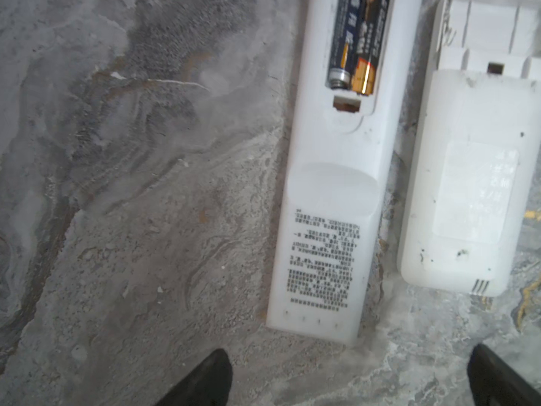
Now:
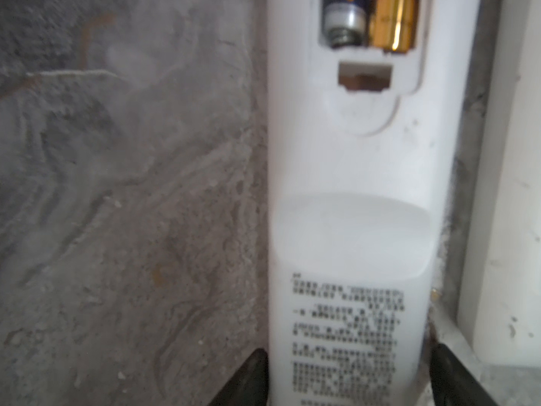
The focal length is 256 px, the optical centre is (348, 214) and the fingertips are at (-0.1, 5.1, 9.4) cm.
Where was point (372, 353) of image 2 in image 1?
[338, 265]
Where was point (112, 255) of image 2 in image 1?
[174, 198]
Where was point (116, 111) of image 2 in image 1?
[198, 107]
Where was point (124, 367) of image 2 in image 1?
[164, 283]
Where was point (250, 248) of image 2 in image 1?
[268, 202]
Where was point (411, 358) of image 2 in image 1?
[363, 273]
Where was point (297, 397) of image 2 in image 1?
[288, 295]
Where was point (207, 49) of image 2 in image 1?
[260, 79]
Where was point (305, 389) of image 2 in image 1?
[294, 289]
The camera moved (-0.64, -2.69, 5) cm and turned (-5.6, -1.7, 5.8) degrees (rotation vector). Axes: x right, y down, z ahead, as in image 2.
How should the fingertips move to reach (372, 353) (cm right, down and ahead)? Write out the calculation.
In image 1: (338, 265)
Lens distortion: small
Without the rotation = (338, 265) rotated by (5.6, 1.7, -5.8) degrees = (350, 240)
Disparity in y = 240 - 353 = -113 px
Pixels from centre = 240 - 214 = 26 px
Depth = (focal length * move down - pixels from centre * move ahead) / disparity = (256 * (-2.69) - 26 * 5) / (-113) = (-688.64 - 130) / (-113) = -818.64 / (-113) = 7.2 cm
Right of the camera ~ 0.7 cm
Down from the camera ~ 3.7 cm
From the fingertips = (right, down, depth) - fingertips = (0.7, 3.7, 7.2) - (-0.1, 5.1, 9.4) = (0.8, -1.4, -2.2) cm
If I closed now, would that point be between the fingertips? no
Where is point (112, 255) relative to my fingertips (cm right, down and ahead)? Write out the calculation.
In image 1: (174, 198)
Lens distortion: small
Without the rotation = (174, 198) rotated by (5.6, 1.7, -5.8) degrees = (182, 190)
Disparity in x = 182 - 112 = 70 px
Pixels from centre = 182 - 348 = -166 px
Depth = (focal length * move right - pixels from centre * move ahead) / disparity = (256 * (-0.64) - (-166) * 5) / 70 = (-163.84 - (-830)) / 70 = 666.16 / 70 = 9.5 cm
Right of the camera = (x - centre x) * depth / focal length = (112 - 348) * 9.5 / 256 = -8.8 cm
Down from the camera = (y - centre y) * depth / focal length = (255 - 214) * 9.5 / 256 = 1.5 cm
From the fingertips = (right, down, depth) - fingertips = (-8.8, 1.5, 9.5) - (-0.1, 5.1, 9.4) = (-8.7, -3.6, 0.1) cm
If I closed now, would that point be between the fingertips? no
